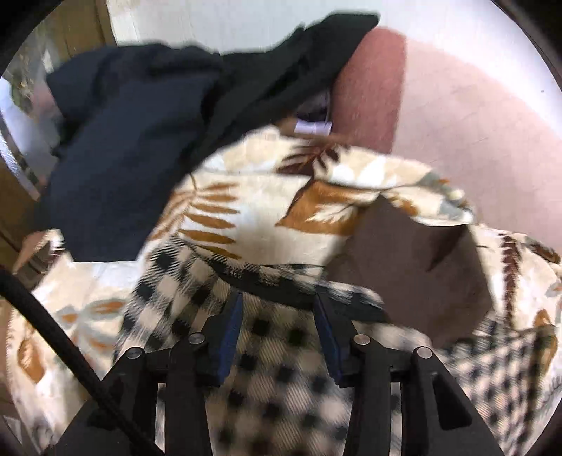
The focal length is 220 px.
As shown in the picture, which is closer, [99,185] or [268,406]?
[268,406]

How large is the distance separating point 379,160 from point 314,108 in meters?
0.135

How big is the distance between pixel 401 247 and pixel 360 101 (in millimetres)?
209

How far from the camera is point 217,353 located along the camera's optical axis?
0.233 ft

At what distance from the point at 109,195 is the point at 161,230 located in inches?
2.84

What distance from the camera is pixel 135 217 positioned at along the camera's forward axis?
192mm

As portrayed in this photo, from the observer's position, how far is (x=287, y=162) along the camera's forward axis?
9.00 inches

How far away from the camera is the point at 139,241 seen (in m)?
0.202

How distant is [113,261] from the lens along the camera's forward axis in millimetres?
199

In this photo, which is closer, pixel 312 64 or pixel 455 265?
pixel 455 265

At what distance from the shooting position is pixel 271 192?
0.740 ft

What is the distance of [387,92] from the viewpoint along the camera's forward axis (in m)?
0.209

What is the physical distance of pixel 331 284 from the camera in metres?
0.161

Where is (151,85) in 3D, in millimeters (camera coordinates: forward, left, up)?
(158, 138, 168)

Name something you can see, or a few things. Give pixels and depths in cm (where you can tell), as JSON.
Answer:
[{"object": "wooden cabinet", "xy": [21, 210]}, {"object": "checked garment", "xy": [281, 368], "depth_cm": 12.4}, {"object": "pink headboard", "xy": [457, 105]}]

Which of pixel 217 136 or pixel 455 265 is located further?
pixel 217 136

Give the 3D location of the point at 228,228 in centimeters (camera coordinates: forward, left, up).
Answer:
(20.7, 4.9, 1.1)

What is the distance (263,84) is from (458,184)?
303mm
